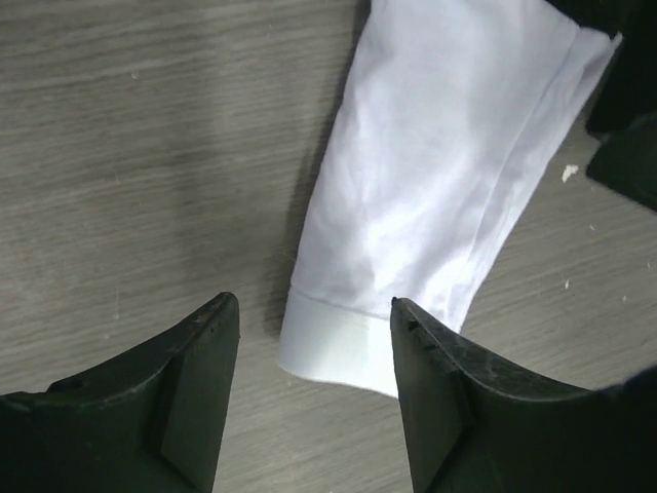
The estimated depth of pixel 430,173 from the camera is 17 centimetres.
Pixel 623,52 lies at a distance from pixel 418,69 of about 12 centimetres.
Pixel 623,52 lies at roughly 21 centimetres from the camera.
Pixel 327,378 is at a depth of 18 centimetres.
The z-distance from the camera to pixel 418,69 is 16 centimetres.
From where the picture was taken, pixel 189,458 is about 9 centimetres away.
From the lens, pixel 227,100 is about 16 centimetres away.
